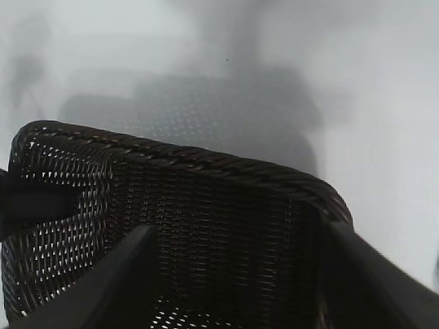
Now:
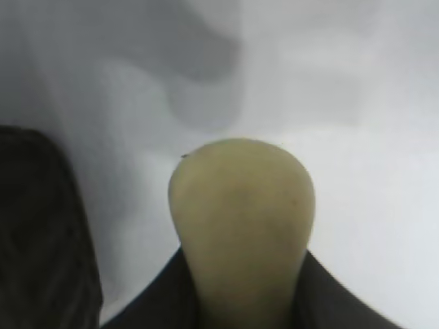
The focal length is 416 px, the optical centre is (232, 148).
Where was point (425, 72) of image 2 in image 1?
out of view
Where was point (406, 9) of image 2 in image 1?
out of view
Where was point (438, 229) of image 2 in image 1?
out of view
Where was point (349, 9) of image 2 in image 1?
out of view
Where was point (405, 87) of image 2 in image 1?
out of view
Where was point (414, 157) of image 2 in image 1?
out of view
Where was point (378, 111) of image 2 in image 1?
out of view
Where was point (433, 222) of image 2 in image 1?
out of view
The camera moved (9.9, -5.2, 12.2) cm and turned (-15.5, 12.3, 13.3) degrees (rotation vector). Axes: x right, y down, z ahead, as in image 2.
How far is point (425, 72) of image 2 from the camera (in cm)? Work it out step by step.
Match in image 1: out of view, so can't triangulate
Depth by eye ≈ 17.2 cm
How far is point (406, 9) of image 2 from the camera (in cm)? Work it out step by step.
Match in image 1: out of view, so can't triangulate
Depth by eye ≈ 16.6 cm
